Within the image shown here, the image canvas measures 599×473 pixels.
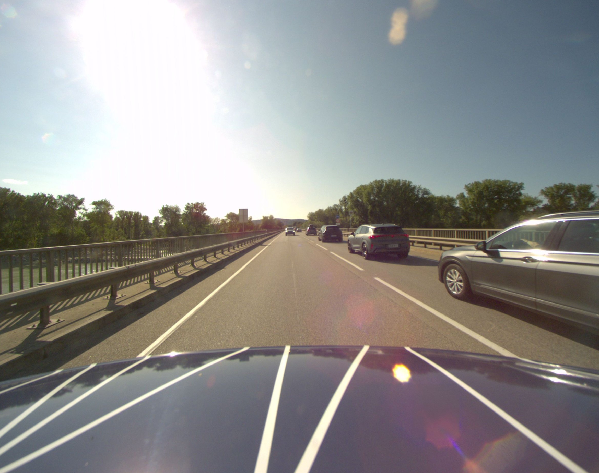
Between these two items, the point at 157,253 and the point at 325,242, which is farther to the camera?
the point at 325,242

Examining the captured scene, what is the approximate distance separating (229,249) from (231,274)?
560 cm

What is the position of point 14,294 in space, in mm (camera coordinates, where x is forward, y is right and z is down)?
(3820, -4938, 1012)

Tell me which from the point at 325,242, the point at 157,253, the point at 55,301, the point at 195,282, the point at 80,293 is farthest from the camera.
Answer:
the point at 325,242

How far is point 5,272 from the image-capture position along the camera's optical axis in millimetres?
3639

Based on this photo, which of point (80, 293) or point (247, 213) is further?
point (247, 213)

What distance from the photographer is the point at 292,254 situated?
14.4 m

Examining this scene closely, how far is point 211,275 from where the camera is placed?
8.53 m

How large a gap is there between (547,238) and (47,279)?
830 centimetres

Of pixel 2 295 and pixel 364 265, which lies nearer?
pixel 2 295

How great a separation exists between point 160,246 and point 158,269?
10.1 feet

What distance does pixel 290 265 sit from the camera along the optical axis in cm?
1026

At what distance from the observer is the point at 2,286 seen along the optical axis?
3.60m

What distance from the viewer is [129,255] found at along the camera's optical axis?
6695 millimetres

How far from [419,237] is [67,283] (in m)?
17.1

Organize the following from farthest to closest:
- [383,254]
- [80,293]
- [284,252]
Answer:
[284,252]
[383,254]
[80,293]

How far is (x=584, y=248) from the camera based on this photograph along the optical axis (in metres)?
2.80

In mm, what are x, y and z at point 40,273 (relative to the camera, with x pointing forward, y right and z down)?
(4191, -4923, 696)

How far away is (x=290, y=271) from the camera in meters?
8.88

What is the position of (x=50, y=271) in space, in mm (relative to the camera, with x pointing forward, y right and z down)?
(4382, -4936, 686)

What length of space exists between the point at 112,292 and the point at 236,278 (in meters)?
3.91

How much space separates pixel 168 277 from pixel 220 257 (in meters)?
4.77

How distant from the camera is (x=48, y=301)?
9.86ft
